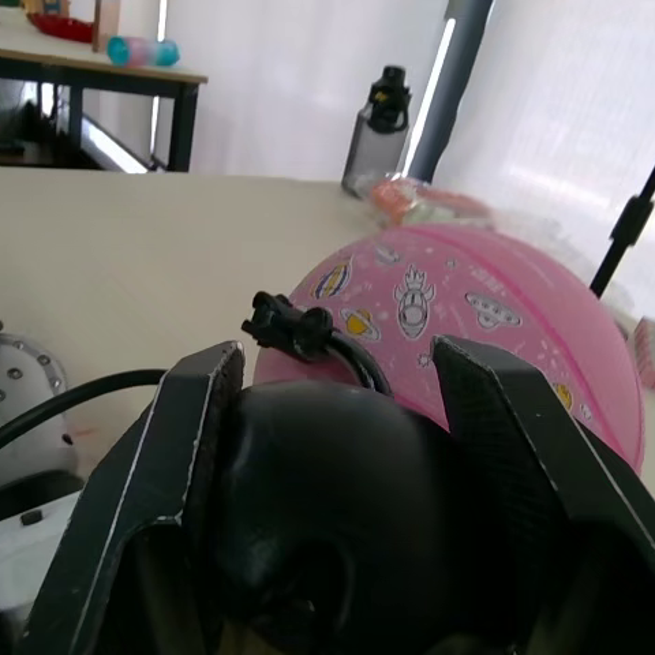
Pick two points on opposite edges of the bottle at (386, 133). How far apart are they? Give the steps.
True size ≈ 8.5 cm
Opposite edges: (355, 125), (405, 138)
Size in the image = sqrt((405 - 355)^2 + (138 - 125)^2) = 52 px
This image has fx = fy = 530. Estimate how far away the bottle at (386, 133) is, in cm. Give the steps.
Depth = focal length * true size / size in the image = 530 * 8.5 / 52 = 86.6 cm
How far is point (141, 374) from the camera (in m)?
0.193
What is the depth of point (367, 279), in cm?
21.2
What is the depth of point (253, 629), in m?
0.060
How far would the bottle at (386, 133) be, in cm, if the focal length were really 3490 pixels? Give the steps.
Depth = focal length * true size / size in the image = 3490 * 8.5 / 52 = 570.5 cm
